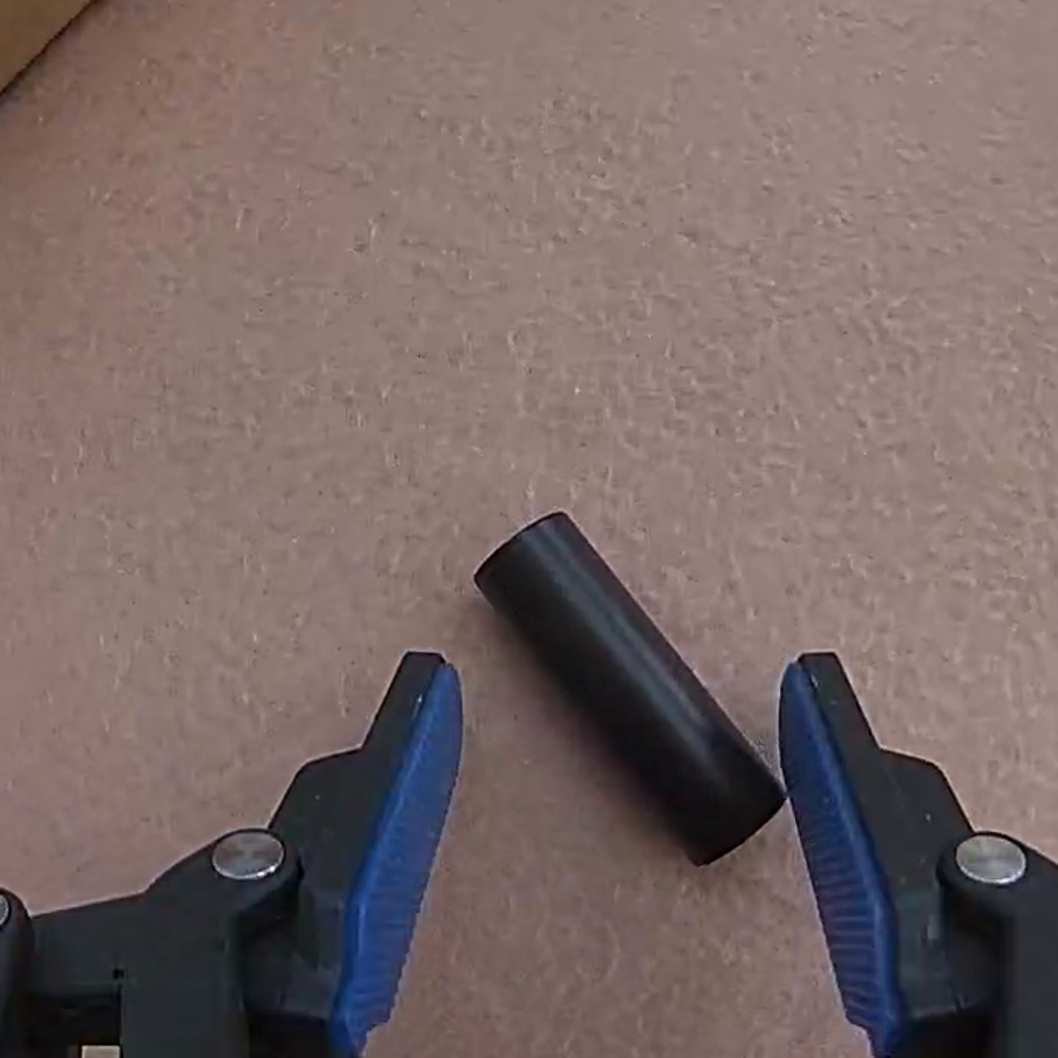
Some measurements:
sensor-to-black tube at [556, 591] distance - 125 mm
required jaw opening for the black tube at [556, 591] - 15 mm
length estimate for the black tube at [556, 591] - 52 mm
